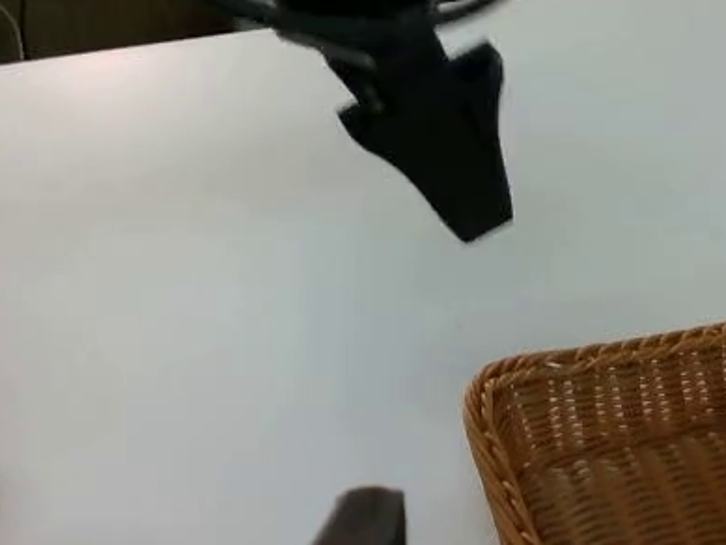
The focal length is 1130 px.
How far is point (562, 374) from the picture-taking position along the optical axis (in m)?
0.57

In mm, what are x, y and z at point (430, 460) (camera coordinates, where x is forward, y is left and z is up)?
(599, -35, -99)

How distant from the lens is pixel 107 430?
60.4 cm

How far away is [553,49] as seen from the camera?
2.849ft

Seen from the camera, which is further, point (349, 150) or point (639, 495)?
point (349, 150)

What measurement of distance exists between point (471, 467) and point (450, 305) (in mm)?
116

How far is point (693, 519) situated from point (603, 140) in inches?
12.40

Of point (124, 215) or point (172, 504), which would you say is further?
point (124, 215)

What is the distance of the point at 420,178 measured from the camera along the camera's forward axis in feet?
1.25

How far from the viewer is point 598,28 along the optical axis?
2.930 ft

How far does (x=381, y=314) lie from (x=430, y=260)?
56mm

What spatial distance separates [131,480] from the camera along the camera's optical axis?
58.3cm

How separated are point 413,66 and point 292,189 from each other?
39.3 cm

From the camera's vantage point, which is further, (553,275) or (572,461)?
(553,275)

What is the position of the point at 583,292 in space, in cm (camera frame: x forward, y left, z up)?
(69.1, -13.5, -1.2)

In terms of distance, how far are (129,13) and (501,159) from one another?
192.5cm

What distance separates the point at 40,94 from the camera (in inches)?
31.20

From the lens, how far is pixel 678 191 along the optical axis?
761 mm

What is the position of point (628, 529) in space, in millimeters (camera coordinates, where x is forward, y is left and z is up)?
(564, -132, -129)

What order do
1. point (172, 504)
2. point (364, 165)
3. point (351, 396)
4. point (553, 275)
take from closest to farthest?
point (172, 504) → point (351, 396) → point (553, 275) → point (364, 165)

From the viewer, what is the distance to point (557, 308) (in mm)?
680

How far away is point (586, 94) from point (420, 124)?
0.50m

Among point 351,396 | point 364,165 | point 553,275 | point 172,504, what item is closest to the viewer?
point 172,504
